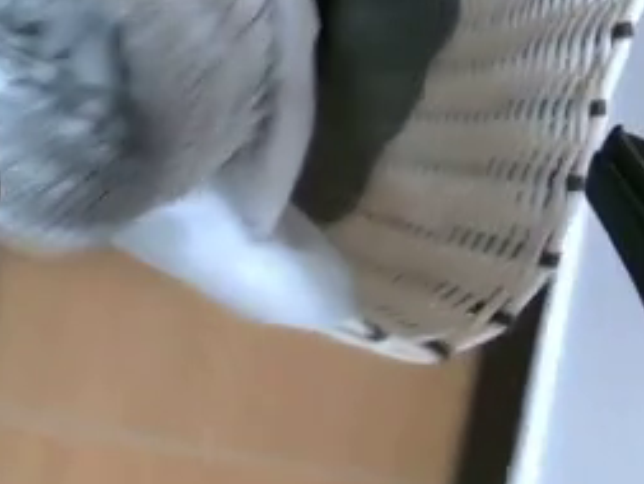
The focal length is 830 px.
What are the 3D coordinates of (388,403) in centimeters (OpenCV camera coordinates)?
(6.1, 15.1, 79.7)

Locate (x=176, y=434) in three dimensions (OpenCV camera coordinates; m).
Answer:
(-0.124, 0.163, 0.703)

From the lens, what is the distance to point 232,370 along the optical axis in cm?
72.0

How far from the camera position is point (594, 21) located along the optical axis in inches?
16.12

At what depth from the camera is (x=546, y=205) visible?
15.24 inches

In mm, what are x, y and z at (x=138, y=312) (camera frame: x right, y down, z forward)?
(-152, 58, 678)

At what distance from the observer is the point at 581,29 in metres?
0.41

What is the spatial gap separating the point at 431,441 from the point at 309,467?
0.434 feet

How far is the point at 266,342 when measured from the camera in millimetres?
735

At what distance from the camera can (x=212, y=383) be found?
713mm

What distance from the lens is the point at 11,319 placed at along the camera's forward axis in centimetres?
63.1

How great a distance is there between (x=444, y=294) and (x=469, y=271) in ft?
0.06

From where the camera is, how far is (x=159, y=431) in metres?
0.69

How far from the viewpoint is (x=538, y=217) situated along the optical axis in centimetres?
38.6
